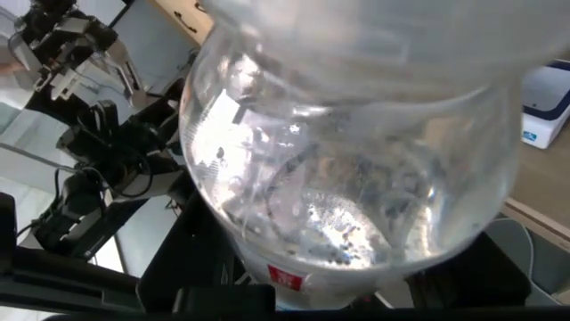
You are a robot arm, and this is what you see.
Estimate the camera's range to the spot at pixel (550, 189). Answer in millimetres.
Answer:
441 mm.
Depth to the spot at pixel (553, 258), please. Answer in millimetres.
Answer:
972 mm.
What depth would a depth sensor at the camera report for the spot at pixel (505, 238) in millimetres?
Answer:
1056 mm.
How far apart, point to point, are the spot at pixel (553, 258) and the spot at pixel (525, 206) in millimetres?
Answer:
789 mm.
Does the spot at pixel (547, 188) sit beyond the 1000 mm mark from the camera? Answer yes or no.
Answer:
No.
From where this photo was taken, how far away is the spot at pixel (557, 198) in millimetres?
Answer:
434 mm.
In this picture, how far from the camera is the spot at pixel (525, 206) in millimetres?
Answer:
447 mm.
